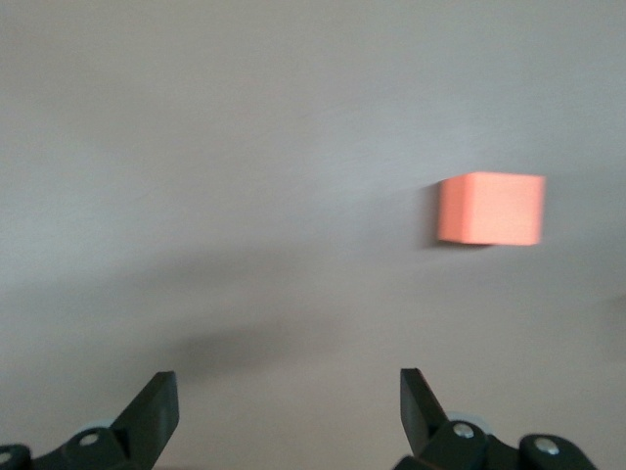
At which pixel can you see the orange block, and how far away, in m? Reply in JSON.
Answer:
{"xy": [488, 210], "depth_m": 0.318}

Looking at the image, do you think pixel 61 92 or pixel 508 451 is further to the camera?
pixel 61 92

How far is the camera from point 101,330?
0.36 meters

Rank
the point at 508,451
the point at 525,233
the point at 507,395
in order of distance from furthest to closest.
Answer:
1. the point at 507,395
2. the point at 525,233
3. the point at 508,451

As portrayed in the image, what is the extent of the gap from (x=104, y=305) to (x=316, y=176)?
24.0 centimetres

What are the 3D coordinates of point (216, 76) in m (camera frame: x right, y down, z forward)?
(-0.094, -0.152, 0.359)

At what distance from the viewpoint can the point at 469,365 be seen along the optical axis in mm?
384

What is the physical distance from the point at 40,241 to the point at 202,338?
0.591 ft

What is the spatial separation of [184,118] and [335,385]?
0.30m

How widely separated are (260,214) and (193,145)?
0.09 m

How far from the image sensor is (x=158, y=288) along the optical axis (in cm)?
36.6

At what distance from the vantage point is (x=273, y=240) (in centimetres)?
36.9

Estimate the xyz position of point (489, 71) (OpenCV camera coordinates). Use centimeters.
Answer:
(17.2, -16.2, 37.1)

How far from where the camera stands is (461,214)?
33.2 centimetres

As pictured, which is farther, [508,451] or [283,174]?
[283,174]

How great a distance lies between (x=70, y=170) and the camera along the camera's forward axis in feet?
1.17

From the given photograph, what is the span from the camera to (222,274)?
1.207 ft

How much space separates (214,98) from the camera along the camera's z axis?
360 mm
